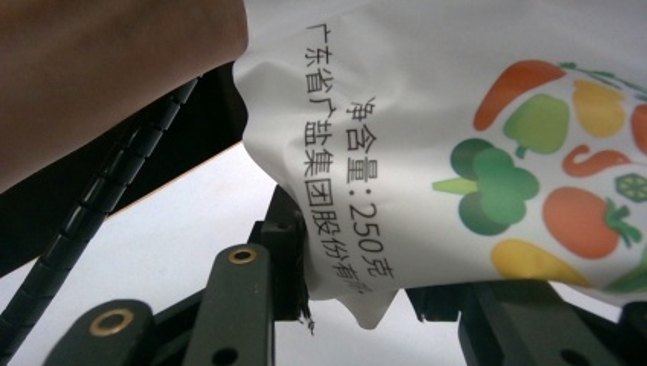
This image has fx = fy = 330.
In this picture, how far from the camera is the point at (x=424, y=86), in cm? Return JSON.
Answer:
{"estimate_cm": 6.3}
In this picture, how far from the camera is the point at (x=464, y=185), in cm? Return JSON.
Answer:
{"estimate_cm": 6.0}
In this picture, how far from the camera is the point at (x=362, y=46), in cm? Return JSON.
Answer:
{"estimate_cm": 6.7}
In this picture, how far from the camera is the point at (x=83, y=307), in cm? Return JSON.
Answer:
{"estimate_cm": 26.5}
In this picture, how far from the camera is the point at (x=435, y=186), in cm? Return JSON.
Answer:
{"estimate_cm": 6.1}
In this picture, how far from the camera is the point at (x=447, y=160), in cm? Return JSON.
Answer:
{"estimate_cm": 6.2}
